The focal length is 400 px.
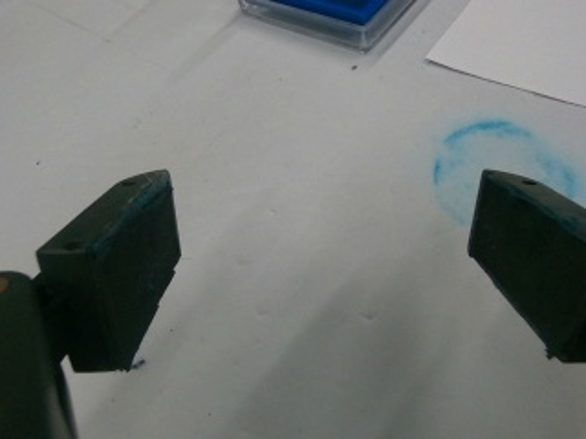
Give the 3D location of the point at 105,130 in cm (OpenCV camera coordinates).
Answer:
(-9.7, -4.6, 20.8)

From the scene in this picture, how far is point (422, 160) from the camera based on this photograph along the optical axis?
0.15m

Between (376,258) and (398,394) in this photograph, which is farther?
(376,258)

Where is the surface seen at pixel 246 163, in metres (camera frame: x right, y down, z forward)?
(-0.020, -0.024, 0.172)

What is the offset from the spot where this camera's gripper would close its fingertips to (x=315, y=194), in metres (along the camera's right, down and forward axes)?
(0.001, -0.005, 0.048)

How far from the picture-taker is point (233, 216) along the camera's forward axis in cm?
16.0

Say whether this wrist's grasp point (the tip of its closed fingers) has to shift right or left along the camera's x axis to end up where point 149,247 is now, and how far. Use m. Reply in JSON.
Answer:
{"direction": "left", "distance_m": 0.039}

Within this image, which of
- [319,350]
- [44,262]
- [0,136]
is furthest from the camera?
[0,136]

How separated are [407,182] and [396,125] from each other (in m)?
0.03

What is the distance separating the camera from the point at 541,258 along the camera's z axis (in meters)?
0.08

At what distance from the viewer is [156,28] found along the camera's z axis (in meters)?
0.24

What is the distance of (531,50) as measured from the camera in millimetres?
163

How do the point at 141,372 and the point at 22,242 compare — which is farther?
the point at 22,242

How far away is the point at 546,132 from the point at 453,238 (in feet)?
0.18

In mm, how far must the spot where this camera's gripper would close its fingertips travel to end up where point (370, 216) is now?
43

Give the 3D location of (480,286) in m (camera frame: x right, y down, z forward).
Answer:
(0.059, 0.021, 0.123)

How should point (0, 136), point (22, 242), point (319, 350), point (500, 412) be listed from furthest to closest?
point (0, 136) > point (22, 242) > point (319, 350) > point (500, 412)

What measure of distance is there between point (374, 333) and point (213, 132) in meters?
0.12

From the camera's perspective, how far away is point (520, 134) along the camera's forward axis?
14.5cm

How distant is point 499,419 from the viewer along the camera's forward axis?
0.10 m

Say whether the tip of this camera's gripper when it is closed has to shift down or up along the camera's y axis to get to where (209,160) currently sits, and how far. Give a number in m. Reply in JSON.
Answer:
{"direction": "up", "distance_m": 0.022}

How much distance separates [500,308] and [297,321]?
2.50 inches

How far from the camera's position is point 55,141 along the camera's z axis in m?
0.21

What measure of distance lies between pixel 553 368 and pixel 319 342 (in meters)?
0.07

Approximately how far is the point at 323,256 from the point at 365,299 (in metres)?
0.02

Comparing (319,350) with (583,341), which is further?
(319,350)

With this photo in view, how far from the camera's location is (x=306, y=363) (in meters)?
0.12
